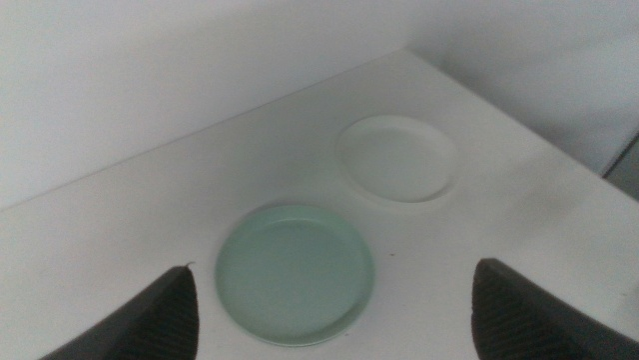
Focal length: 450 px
> Check whether the camera can see a mint green bowl.
Yes.
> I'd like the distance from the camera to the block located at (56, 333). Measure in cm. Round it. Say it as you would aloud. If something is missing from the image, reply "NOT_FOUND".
NOT_FOUND
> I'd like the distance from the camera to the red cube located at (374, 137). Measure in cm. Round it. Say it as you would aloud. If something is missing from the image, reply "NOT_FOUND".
NOT_FOUND
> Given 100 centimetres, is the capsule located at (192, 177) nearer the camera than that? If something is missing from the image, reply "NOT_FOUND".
NOT_FOUND
